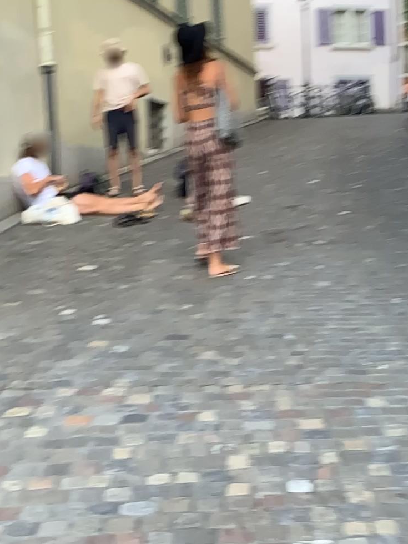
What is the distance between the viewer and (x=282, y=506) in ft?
9.24

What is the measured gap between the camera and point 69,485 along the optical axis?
3005 mm

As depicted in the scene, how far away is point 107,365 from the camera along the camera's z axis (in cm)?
421

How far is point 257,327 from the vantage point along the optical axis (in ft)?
15.7

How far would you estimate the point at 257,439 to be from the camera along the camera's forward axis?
3.32m

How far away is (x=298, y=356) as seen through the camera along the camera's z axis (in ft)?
14.0
